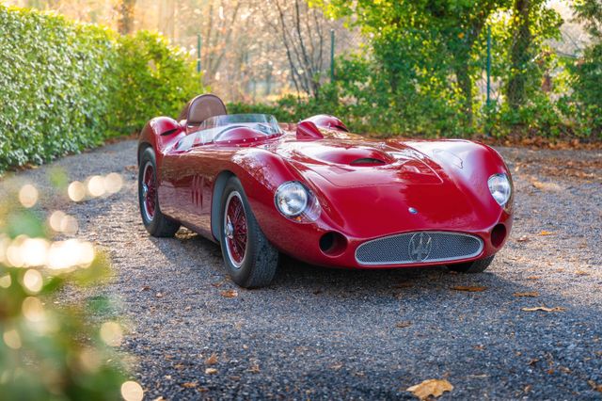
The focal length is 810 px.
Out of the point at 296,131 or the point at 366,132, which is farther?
the point at 366,132

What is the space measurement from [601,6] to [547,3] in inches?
49.5

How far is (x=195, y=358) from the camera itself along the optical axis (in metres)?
3.82

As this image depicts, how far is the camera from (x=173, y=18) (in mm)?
37031

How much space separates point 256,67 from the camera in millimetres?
45031

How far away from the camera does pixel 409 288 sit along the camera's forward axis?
5.17 metres

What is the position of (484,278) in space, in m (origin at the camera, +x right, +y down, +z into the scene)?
(1.23, 0.52, 5.43)

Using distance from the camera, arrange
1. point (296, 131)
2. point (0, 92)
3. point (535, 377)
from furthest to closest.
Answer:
point (0, 92) → point (296, 131) → point (535, 377)

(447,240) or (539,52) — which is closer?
(447,240)

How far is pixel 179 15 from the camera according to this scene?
42.3 m

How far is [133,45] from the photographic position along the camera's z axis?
17.5 metres

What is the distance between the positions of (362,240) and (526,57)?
441 inches

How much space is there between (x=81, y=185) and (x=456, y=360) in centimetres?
287

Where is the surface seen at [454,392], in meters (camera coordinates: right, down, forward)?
(0.63, 0.79, 3.34)

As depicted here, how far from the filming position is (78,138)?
1470 centimetres

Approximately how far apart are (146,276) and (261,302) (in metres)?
1.16

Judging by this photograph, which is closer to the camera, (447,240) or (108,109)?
(447,240)

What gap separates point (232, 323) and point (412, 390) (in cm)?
137

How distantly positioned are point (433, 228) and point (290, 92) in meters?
13.1

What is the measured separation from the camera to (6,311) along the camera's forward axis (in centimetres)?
74

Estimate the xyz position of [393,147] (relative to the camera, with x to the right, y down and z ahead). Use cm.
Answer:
(66, -38, 577)

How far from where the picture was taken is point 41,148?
41.2 feet

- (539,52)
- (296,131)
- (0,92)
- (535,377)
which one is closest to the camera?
(535,377)
